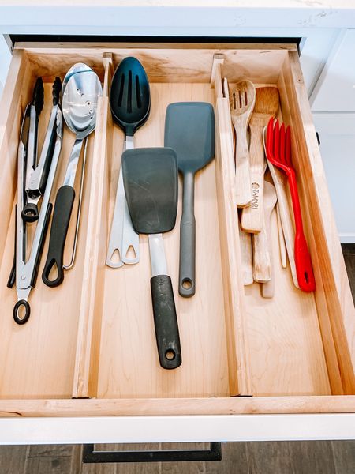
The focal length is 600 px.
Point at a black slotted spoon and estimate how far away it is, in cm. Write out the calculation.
Pixel: (129, 122)
Edge pixels: (118, 267), (131, 57)
Span in the image = √((131 − 118)² + (267 − 57)²) = 210 px
Actual span ≈ 32.3 cm
Distance = focal length × actual span ÷ span in the image = 600 × 32.3 ÷ 210 = 92.3 cm
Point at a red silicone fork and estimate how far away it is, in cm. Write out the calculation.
Pixel: (285, 164)
Edge pixels: (272, 117), (310, 291)
Span in the image = √((310 − 272)² + (291 − 117)²) = 178 px
Actual span ≈ 26.2 cm
Distance = focal length × actual span ÷ span in the image = 600 × 26.2 ÷ 178 = 88.3 cm
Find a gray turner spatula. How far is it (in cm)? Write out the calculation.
Pixel: (155, 222)
Edge pixels: (147, 148), (170, 367)
Span in the image = √((170 − 147)² + (367 − 148)²) = 220 px
Actual span ≈ 31.5 cm
Distance = focal length × actual span ÷ span in the image = 600 × 31.5 ÷ 220 = 85.9 cm
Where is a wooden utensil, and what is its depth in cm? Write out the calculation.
Pixel: (285, 214)
Edge pixels: (266, 127), (297, 287)
Span in the image = √((297 − 266)² + (287 − 127)²) = 163 px
Actual span ≈ 23.7 cm
Distance = focal length × actual span ÷ span in the image = 600 × 23.7 ÷ 163 = 87.2 cm
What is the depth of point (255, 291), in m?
0.85
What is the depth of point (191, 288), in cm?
83.1
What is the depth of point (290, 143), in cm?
90.2
